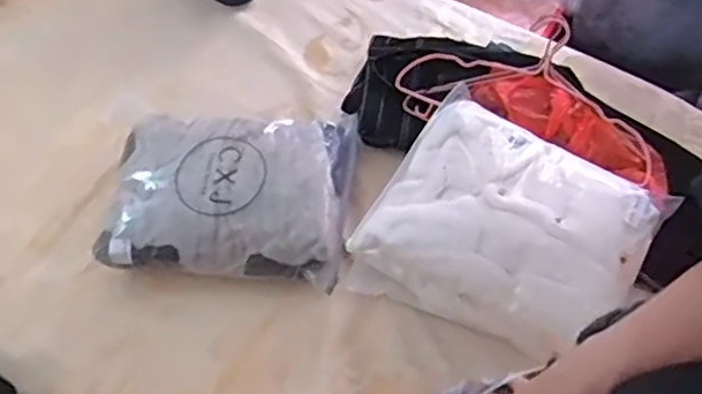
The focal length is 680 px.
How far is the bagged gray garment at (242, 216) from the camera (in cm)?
107.0
